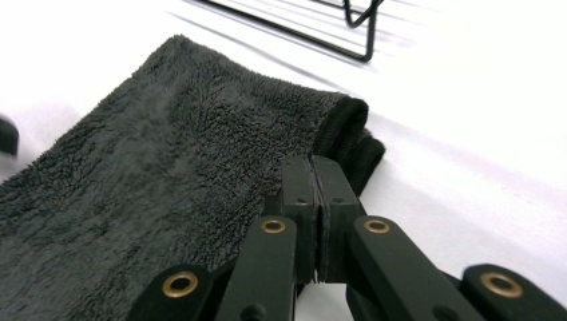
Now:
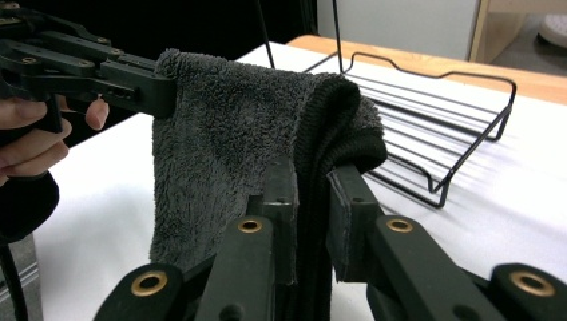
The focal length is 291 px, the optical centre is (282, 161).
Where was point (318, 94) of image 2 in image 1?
moved
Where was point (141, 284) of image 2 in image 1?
on the gripper
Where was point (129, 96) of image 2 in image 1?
moved
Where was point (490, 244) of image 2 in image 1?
[427, 97]
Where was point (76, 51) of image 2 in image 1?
moved
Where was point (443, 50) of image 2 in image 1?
out of view
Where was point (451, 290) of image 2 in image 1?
on the gripper
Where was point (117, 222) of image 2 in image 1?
out of view
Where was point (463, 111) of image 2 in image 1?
out of view
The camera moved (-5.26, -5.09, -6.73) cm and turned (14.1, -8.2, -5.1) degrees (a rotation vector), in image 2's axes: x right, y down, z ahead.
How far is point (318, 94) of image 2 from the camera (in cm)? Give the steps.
Same point in image 1: it moved, so can't triangulate
Depth by eye ≈ 9.5 cm
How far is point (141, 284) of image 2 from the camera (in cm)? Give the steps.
Same point in image 1: it moves with the camera, so can't triangulate
Depth by eye ≈ 5.5 cm
